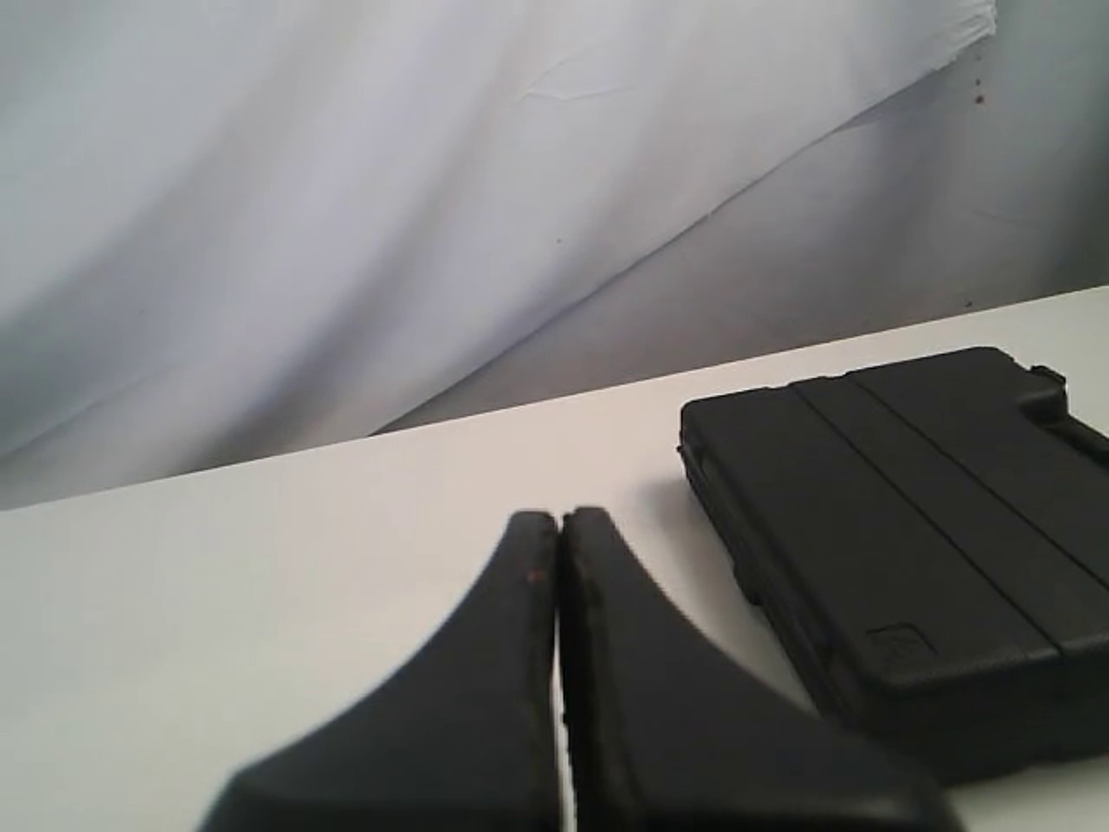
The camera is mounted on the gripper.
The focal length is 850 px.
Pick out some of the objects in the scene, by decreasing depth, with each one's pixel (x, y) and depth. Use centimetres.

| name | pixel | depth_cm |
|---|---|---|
| white fabric sheet | [229, 231] | 89.1 |
| black plastic case | [926, 541] | 38.6 |

